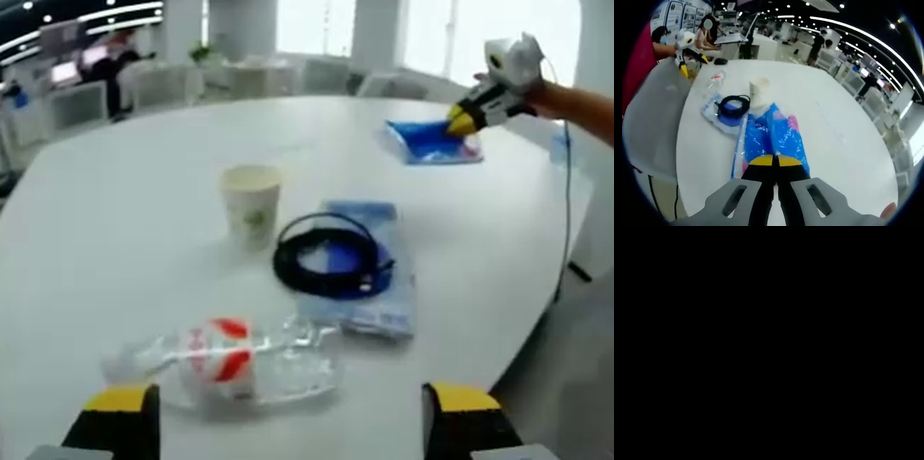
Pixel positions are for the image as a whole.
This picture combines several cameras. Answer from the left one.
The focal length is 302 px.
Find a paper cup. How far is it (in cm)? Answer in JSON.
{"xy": [251, 202], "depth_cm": 30.4}
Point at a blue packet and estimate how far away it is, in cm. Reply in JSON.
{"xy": [430, 140], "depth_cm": 34.0}
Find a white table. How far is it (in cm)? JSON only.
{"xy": [106, 227], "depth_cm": 37.2}
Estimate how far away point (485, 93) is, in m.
0.31
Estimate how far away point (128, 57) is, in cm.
168.1
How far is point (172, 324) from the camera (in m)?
0.26
